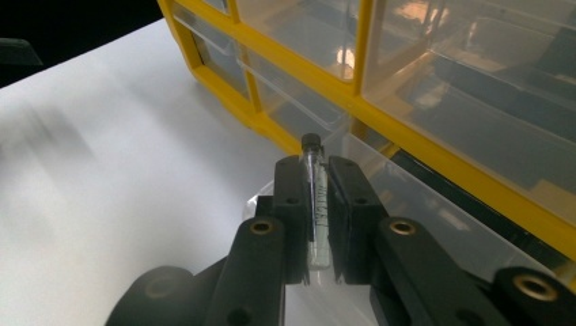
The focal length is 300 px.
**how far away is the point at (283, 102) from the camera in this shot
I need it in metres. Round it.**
It's 0.25 m away.

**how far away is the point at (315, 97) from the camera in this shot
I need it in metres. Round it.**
It's 0.19 m away.

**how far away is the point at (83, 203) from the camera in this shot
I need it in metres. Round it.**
It's 0.29 m away.

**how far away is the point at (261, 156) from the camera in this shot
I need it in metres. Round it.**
It's 0.30 m away.

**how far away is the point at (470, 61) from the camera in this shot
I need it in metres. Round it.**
It's 0.11 m away.

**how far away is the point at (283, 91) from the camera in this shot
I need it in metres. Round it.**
It's 0.21 m away.

